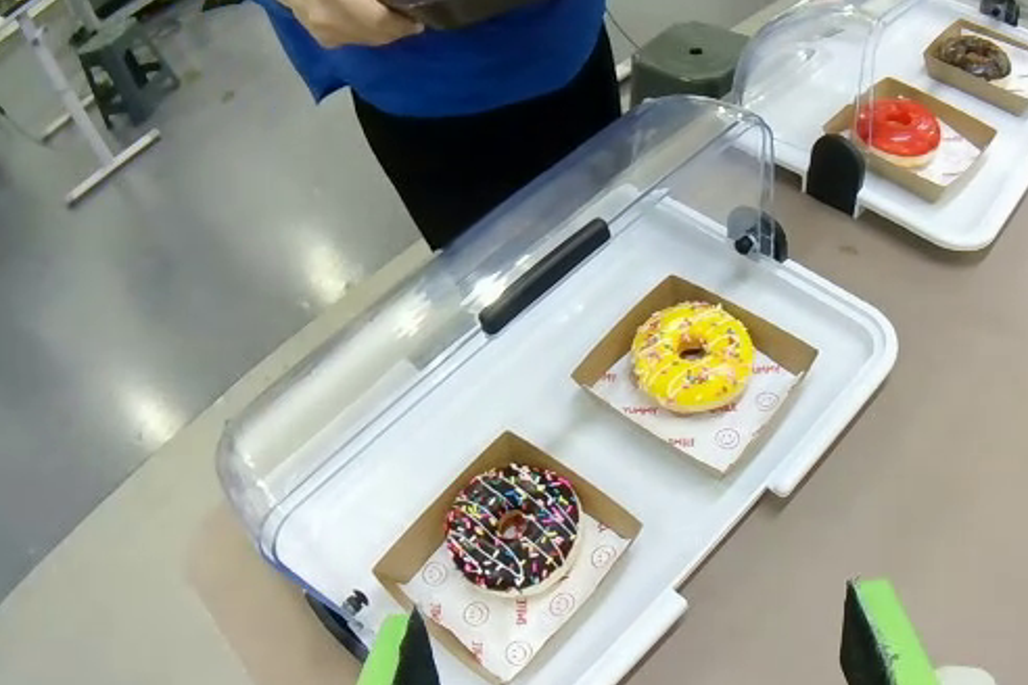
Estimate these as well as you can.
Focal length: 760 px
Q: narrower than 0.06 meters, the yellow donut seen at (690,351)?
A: no
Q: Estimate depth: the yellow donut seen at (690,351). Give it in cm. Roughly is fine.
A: 58 centimeters
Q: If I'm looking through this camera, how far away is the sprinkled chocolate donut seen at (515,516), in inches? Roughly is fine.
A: 20 inches
